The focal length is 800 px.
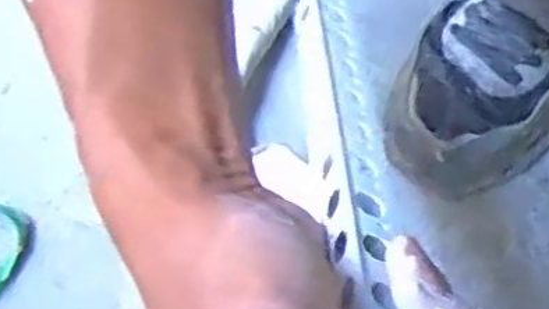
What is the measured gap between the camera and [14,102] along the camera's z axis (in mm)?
590

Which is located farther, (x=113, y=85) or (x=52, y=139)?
(x=52, y=139)

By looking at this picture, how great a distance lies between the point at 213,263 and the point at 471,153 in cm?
32.5

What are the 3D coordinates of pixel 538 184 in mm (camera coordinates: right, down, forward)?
(170, 19, 503)

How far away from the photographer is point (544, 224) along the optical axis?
492 mm

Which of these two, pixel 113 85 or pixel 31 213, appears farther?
pixel 31 213

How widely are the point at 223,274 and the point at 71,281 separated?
34.2 cm

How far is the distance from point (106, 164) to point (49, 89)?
0.381 m

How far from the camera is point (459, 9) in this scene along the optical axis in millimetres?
503

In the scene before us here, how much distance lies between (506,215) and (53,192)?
0.295m

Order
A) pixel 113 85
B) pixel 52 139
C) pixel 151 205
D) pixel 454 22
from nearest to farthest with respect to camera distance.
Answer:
pixel 151 205 < pixel 113 85 < pixel 454 22 < pixel 52 139

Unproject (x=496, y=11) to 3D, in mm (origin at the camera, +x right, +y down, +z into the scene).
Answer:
(135, -86, 482)

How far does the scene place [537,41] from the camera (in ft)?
1.520

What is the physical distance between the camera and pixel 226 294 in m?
0.189

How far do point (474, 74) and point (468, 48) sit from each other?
1.8cm

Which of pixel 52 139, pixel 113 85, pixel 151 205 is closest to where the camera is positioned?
pixel 151 205

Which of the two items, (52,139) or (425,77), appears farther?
(52,139)

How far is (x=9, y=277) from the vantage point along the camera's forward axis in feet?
1.691

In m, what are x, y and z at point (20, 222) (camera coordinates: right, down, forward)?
(-0.165, 0.045, 0.530)

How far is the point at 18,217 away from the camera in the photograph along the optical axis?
1.743ft

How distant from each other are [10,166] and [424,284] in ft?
1.369

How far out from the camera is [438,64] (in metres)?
0.500

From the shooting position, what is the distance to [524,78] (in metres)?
0.468
